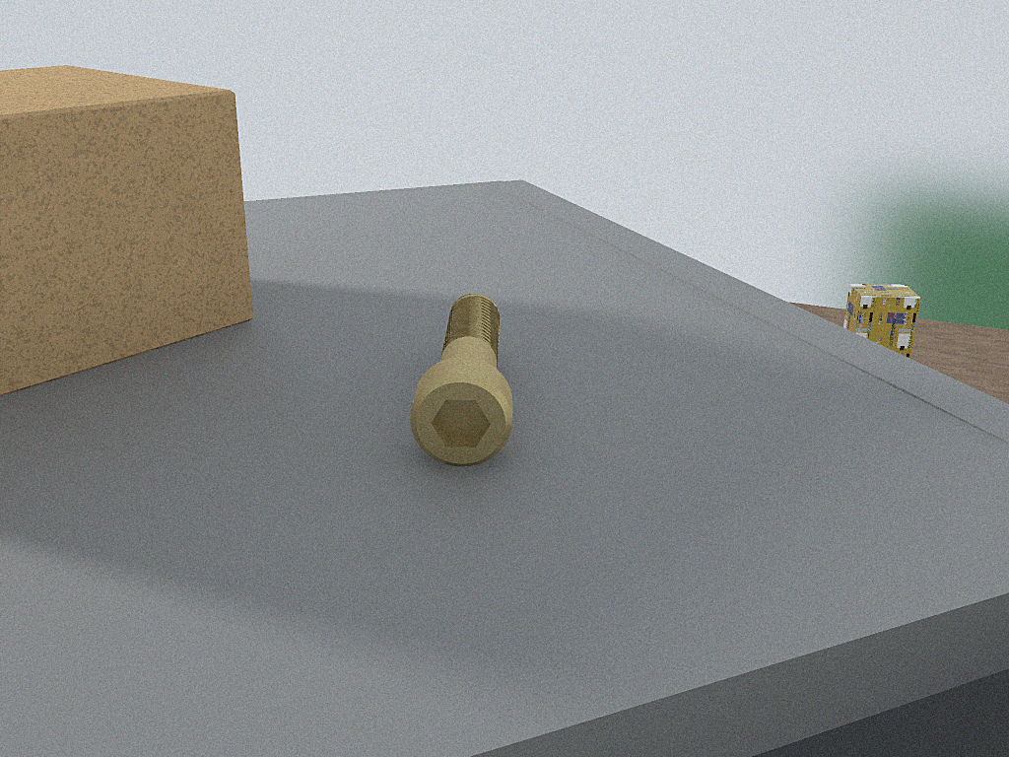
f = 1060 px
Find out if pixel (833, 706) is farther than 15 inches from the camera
No.
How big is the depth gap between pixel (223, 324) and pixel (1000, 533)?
3.4 inches.
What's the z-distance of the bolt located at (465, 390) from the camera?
7.4 inches.
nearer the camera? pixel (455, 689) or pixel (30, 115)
Pixel (455, 689).
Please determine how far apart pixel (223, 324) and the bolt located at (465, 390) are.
3.8 inches.
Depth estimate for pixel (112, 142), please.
8.9 inches.
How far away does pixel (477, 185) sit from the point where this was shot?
16.6 inches.
